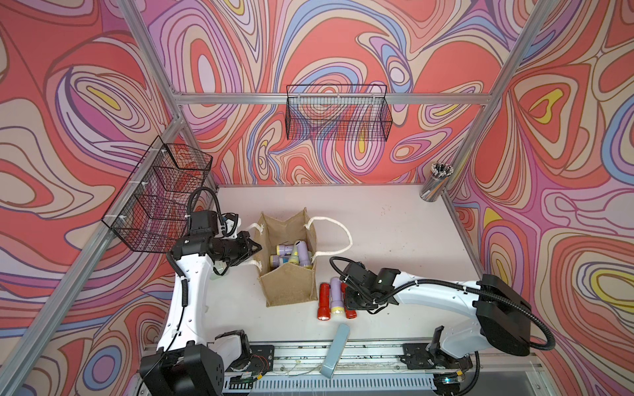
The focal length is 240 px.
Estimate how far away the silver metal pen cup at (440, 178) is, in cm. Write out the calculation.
Edges: (438, 193), (443, 162)
True size ~ 13.8 cm
Size in pixels = sqrt((443 - 438)**2 + (193 - 162)**2) = 31 px
Distance = focal length * true size / size in pixels = 240 * 13.8 / 31 = 106.8 cm
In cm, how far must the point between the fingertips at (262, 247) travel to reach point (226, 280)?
27.8
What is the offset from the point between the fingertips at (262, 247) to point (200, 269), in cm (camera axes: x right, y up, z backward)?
-5.7, 0.3, 27.9
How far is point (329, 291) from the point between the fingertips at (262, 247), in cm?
30.0
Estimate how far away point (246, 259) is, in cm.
69.4
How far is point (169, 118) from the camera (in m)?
0.916
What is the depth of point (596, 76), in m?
0.581
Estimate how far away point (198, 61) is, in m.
0.826
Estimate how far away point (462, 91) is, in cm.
90.9
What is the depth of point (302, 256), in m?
0.853
